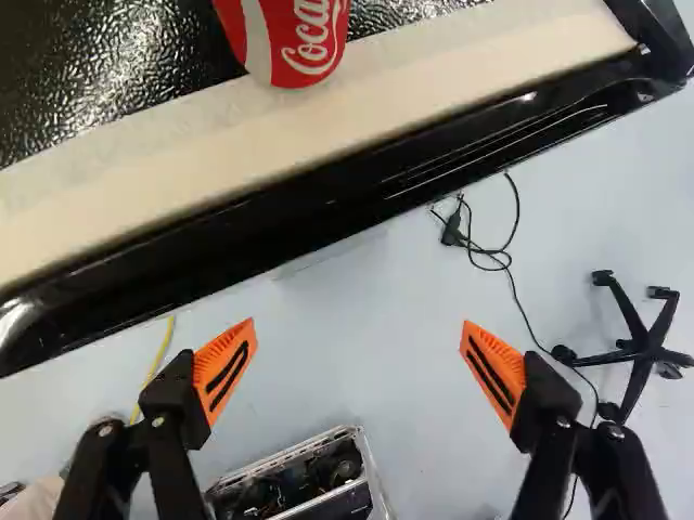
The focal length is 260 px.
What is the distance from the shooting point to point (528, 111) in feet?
0.524

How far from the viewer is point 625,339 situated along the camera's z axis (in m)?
1.145

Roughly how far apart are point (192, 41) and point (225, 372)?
0.570ft

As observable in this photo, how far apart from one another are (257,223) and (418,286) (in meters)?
0.902

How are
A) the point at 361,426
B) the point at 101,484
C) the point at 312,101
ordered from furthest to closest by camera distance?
the point at 361,426 > the point at 312,101 > the point at 101,484

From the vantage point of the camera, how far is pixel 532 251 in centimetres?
106.7

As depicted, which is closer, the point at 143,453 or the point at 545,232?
the point at 143,453

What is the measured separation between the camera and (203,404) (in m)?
0.120

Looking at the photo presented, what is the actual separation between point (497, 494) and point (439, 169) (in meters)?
1.450

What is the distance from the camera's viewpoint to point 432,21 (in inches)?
5.59

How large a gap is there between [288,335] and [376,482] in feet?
1.618

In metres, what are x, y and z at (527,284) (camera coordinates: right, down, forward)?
(0.704, 0.052, 1.067)

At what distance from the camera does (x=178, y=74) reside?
0.418 ft

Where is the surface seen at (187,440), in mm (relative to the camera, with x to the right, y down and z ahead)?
(-74, 73, 111)

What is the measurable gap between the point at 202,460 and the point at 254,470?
0.615 feet

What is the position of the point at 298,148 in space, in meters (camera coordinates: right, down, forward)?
(-0.031, -0.064, 0.134)

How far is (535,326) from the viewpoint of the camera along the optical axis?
1078mm

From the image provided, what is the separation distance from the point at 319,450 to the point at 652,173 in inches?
72.36

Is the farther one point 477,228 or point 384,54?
point 477,228

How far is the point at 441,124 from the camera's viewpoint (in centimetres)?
15.0

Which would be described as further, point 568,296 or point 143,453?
point 568,296

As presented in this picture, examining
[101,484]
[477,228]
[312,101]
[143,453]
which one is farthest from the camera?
[477,228]

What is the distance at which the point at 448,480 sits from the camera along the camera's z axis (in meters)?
1.025
